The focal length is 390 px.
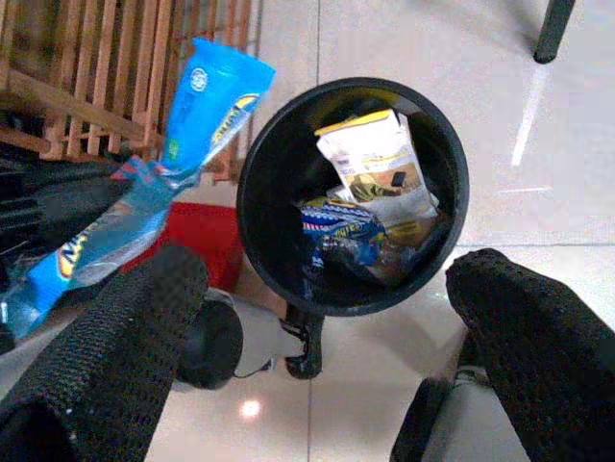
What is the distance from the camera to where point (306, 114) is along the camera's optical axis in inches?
19.27

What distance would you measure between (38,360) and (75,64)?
62.8cm

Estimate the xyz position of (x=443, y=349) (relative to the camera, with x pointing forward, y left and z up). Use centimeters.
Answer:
(59.9, -21.6, -18.7)

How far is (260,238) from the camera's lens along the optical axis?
1.665 ft

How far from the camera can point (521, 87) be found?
0.595 meters

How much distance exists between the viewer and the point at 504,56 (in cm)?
60.7

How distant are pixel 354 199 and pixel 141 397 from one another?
49.2 cm

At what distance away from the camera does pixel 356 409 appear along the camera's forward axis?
0.640 metres

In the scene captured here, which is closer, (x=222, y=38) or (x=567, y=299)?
(x=567, y=299)

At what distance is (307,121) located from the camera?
1.656 feet

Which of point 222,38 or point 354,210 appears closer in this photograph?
point 354,210

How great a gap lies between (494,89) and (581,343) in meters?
0.647

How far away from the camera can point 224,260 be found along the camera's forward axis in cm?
72.7

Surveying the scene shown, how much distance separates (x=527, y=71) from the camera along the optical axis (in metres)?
0.593

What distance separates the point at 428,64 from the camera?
65.0 centimetres

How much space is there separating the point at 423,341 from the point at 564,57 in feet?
1.557

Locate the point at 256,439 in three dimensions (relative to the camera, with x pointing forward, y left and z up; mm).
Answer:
(710, 85, -384)

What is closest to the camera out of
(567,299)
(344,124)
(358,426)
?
(567,299)

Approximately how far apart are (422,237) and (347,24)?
0.425 meters

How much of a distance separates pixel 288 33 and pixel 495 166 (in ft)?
1.498

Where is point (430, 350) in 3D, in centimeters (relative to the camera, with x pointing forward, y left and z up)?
(60.6, -19.8, -19.1)

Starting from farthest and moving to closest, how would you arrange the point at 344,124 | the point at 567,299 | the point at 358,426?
the point at 358,426 > the point at 344,124 > the point at 567,299

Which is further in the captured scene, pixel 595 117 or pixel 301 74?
pixel 301 74
